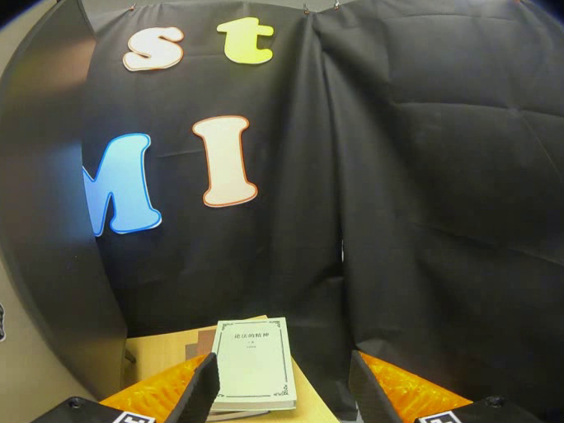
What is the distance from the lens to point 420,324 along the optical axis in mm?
572

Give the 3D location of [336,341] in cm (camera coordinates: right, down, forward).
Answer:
(20.4, 54.3, 84.8)

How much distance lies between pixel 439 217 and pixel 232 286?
0.672 meters

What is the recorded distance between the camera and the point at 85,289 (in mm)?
363

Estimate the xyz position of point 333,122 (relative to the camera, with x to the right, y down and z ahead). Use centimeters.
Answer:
(16.0, -32.5, 78.3)

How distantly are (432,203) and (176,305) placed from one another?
821mm

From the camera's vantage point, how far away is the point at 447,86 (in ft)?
1.609

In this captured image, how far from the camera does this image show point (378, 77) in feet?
2.117

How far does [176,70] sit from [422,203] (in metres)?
0.837

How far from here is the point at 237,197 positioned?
0.811 metres

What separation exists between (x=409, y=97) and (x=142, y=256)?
0.899m

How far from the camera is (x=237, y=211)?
2.692 ft

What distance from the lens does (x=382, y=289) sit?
0.673m

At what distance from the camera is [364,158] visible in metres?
0.710

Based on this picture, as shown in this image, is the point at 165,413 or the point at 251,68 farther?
the point at 251,68

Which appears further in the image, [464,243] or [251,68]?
[251,68]

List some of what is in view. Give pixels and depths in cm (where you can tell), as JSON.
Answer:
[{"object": "pale green book", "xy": [254, 366], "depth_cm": 42.3}, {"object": "open dark cabinet door", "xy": [44, 193]}]

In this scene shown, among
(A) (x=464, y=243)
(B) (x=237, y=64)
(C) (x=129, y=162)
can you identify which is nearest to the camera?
(A) (x=464, y=243)
